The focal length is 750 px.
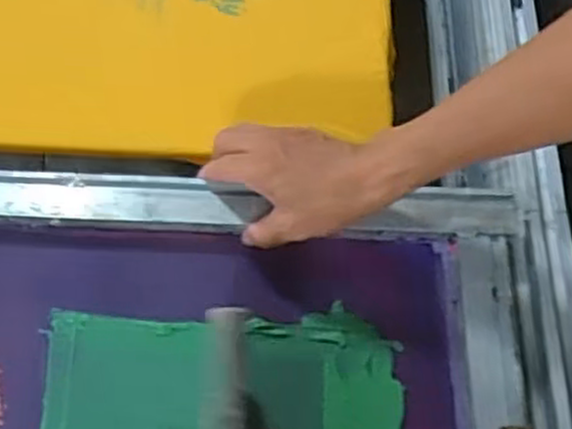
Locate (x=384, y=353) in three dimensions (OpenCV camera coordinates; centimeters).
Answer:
(7.4, 10.6, 60.4)

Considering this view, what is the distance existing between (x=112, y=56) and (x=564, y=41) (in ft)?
1.260

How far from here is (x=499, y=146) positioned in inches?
19.92

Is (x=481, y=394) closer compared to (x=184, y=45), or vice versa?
(x=481, y=394)

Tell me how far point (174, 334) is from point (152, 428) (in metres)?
0.070

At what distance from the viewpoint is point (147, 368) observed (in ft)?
1.884

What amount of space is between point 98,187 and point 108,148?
6.9 cm

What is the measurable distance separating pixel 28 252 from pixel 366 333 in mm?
276

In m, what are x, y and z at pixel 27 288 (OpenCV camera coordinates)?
(-0.210, 0.060, 0.599)

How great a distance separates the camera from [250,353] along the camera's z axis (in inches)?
22.79

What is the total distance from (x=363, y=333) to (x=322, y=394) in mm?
59

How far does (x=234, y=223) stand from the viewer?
59.4 centimetres

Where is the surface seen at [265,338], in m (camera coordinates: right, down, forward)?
(-0.016, 0.094, 0.589)

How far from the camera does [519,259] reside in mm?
619

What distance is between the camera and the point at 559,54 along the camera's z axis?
47.3cm

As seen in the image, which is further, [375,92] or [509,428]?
[375,92]

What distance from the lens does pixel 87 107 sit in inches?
25.52

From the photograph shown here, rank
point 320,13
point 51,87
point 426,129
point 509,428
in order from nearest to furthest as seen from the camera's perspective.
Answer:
point 426,129 → point 509,428 → point 51,87 → point 320,13

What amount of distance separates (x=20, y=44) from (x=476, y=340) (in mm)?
460

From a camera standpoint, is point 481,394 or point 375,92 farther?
point 375,92

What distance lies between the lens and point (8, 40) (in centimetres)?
65.6

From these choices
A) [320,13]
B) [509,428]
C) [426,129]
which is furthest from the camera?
[320,13]

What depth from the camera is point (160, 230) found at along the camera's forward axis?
23.79 inches
